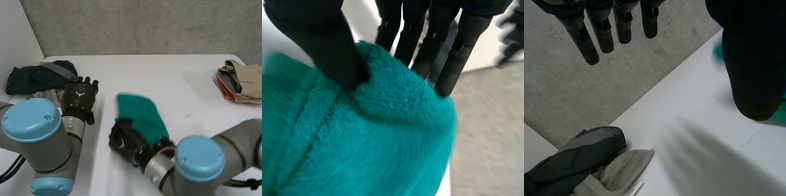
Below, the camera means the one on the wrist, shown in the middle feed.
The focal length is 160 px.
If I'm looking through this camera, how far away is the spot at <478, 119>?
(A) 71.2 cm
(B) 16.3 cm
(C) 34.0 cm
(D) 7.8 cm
A
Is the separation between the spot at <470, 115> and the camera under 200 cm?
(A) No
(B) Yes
B
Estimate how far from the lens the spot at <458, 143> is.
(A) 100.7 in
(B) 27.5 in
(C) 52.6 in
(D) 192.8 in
B
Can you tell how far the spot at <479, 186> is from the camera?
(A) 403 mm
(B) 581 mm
B
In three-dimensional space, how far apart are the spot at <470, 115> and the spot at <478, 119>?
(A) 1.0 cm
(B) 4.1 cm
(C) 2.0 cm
B
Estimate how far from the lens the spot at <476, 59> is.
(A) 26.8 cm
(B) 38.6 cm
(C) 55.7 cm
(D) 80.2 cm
D
